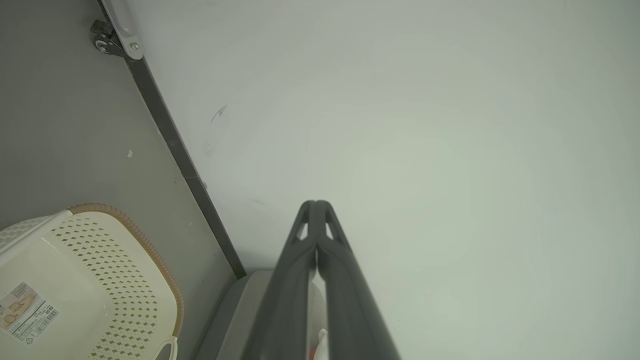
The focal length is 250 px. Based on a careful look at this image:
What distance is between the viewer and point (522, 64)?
385mm

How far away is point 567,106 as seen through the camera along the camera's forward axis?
15.75 inches

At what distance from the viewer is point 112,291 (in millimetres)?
414

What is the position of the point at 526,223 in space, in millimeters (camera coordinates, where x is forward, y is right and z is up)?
(530, 456, -108)

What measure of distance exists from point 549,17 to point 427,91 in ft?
0.662

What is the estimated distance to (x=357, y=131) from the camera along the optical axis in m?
0.514

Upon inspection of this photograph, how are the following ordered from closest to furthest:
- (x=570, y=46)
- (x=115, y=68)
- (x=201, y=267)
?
1. (x=570, y=46)
2. (x=115, y=68)
3. (x=201, y=267)

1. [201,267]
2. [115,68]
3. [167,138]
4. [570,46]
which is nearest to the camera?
[570,46]

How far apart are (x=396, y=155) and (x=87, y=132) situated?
0.603 metres

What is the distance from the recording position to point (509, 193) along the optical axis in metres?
0.501

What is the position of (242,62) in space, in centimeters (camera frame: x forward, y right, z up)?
(49.9, -16.3, 23.3)

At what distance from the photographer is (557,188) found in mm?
479

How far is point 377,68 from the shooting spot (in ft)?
1.476

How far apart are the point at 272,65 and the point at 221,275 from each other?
0.696 metres

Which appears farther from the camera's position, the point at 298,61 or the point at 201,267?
the point at 201,267

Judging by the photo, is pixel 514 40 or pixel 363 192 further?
pixel 363 192

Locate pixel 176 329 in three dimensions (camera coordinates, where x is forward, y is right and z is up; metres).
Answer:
(0.404, -0.248, -0.264)

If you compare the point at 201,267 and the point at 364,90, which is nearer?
the point at 364,90

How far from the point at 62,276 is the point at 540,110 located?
2.778 ft

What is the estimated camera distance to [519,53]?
0.380m

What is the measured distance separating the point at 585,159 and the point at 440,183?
0.266 meters

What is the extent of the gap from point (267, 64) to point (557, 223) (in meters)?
0.716

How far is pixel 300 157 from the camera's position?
60.5 cm
